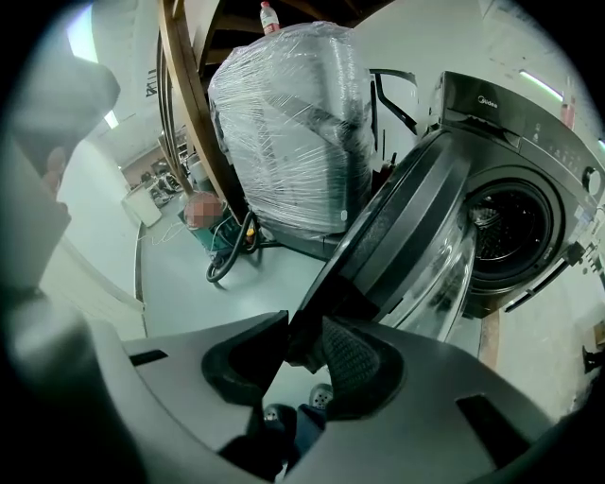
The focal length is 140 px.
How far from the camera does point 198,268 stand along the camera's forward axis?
100.4 centimetres

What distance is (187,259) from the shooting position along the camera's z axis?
1.100 m

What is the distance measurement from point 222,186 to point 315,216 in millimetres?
876

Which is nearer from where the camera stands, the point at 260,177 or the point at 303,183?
the point at 303,183

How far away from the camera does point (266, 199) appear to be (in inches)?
28.52

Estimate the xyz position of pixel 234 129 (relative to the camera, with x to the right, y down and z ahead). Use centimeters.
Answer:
(-31.5, -50.9, 50.0)

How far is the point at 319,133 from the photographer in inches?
15.73

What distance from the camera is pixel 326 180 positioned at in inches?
19.96

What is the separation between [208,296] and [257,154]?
0.912 metres

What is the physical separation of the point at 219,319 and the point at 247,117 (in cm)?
102.7

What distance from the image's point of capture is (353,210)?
2.032 ft

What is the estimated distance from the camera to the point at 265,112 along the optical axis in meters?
0.395

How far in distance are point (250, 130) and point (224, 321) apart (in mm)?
972

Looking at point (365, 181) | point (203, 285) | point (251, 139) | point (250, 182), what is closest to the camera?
point (251, 139)

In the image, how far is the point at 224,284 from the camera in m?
0.877

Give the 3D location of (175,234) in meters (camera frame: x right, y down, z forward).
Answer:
(-1.656, -0.116, 1.450)

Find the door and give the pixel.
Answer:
(407,237)

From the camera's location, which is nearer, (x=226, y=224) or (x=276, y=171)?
(x=276, y=171)
